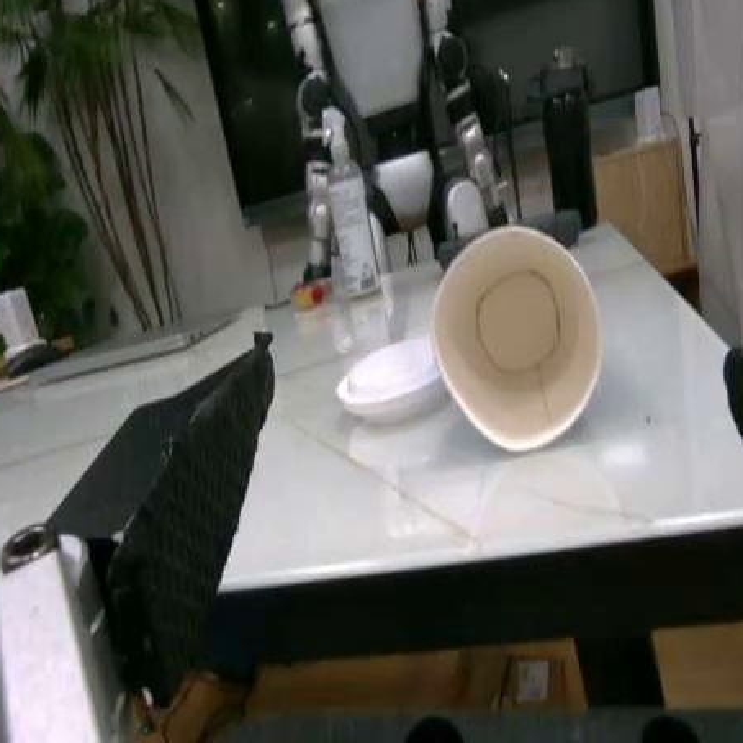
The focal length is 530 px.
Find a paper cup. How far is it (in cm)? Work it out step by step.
Location: (519, 264)
Endpoints: (439, 365), (597, 312)
Apparent size = sqrt((597 - 439)**2 + (365 - 312)**2) = 167 px
Real size ~ 8.7 cm
Distance from the camera = focal length * real size / apparent size = 530 * 8.7 / 167 = 27.6 cm
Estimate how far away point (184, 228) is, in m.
2.873
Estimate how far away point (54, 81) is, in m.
2.456
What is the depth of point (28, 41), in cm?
244.6
